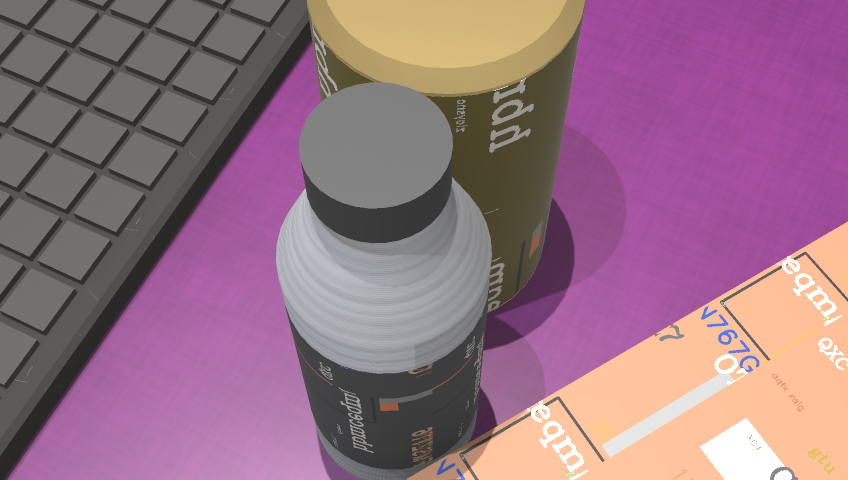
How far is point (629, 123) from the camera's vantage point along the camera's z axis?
0.39 m

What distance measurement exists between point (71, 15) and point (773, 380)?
264mm

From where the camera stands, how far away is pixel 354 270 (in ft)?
0.75

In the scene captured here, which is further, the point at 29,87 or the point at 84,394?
the point at 29,87

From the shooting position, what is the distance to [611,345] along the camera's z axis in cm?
34.3

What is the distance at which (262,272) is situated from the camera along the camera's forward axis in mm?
357

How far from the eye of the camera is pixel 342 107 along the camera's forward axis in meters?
0.22

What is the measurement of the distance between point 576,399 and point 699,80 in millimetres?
142

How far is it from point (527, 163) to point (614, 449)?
85 millimetres

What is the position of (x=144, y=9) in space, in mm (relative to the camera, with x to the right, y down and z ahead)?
(-99, -81, 392)

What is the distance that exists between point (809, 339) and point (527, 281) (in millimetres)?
85

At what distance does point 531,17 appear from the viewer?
251 mm

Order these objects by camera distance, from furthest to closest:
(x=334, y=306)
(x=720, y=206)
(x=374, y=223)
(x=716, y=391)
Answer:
(x=720, y=206) > (x=716, y=391) > (x=334, y=306) > (x=374, y=223)

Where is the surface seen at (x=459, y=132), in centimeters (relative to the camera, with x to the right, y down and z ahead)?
(0.8, -2.5, 25.8)

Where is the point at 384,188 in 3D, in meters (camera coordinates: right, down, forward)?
(-0.007, -0.010, 0.211)

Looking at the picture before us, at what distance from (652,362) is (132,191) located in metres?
0.17

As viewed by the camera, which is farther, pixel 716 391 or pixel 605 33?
pixel 605 33

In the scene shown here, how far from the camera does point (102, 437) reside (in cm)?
32.9

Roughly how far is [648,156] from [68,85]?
198 millimetres

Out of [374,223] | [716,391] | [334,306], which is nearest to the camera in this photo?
[374,223]

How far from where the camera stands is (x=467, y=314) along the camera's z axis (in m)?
0.24

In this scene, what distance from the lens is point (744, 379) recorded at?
0.32 m

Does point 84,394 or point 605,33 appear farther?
point 605,33
